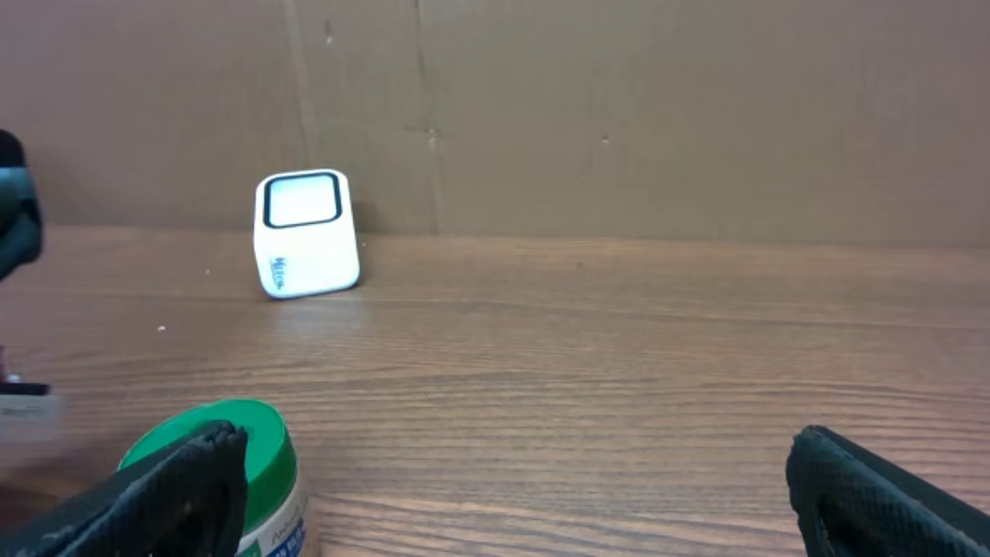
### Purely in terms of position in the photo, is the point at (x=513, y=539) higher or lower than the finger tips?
The point at (x=513, y=539) is lower in the photo.

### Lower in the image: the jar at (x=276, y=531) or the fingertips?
In the image, the jar at (x=276, y=531) appears lower than the fingertips.

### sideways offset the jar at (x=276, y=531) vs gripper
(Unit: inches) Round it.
4 inches to the left, more or less.

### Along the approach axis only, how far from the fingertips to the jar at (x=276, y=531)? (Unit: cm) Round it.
Close to 9 centimeters.

